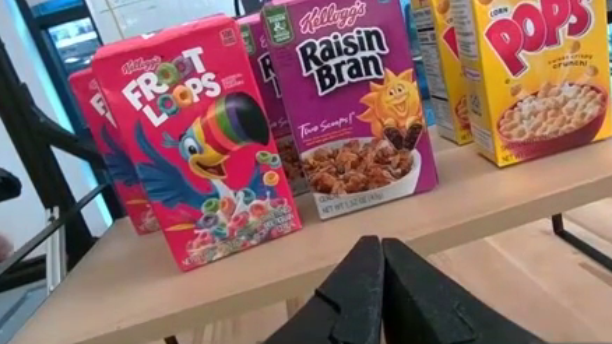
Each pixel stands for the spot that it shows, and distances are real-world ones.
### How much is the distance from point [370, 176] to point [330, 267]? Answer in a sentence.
A straight line from point [370, 176] to point [330, 267] would be 2.6 inches long.

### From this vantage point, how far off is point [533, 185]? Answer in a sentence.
Along the camera's viewing axis, point [533, 185] is 9.3 inches out.

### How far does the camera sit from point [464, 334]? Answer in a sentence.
The distance from the camera to point [464, 334] is 2.4 inches.

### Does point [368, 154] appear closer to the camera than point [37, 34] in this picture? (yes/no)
yes

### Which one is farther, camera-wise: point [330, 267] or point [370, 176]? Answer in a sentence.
Comparing how far point [330, 267] and point [370, 176] are from the camera, the farther is point [370, 176].

